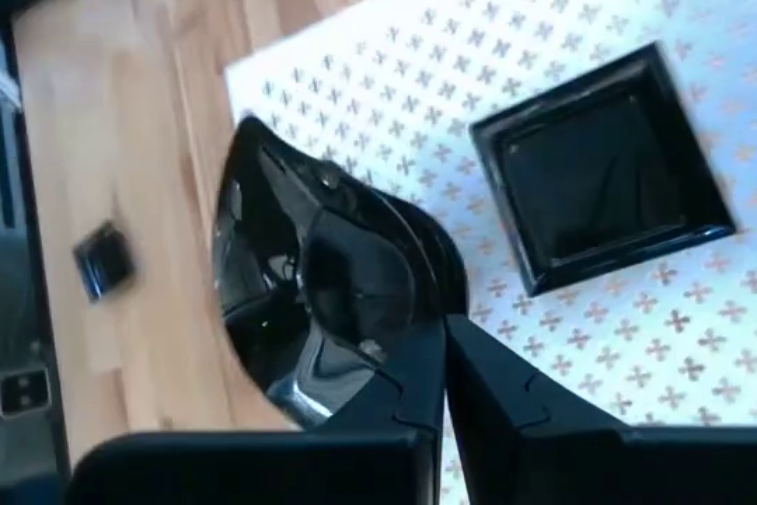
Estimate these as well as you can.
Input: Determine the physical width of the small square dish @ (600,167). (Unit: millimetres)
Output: about 62 millimetres
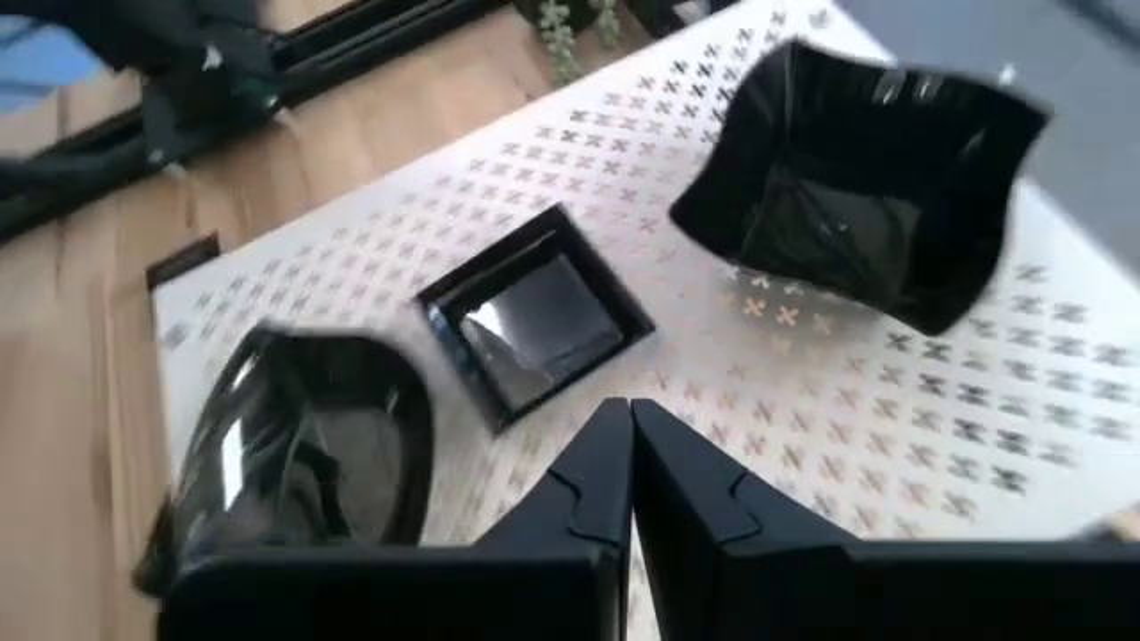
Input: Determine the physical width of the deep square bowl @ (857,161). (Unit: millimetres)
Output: about 85 millimetres
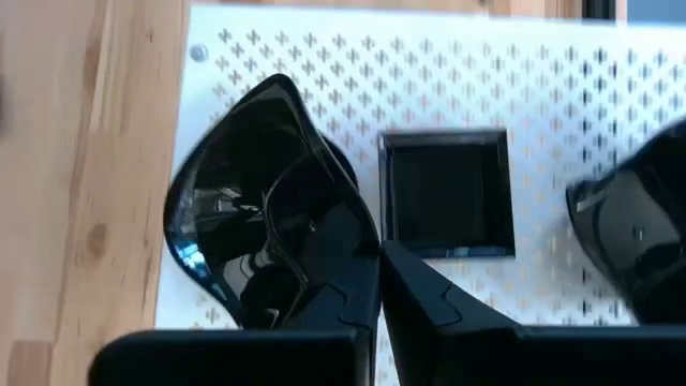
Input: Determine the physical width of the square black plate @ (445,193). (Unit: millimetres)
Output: about 63 millimetres
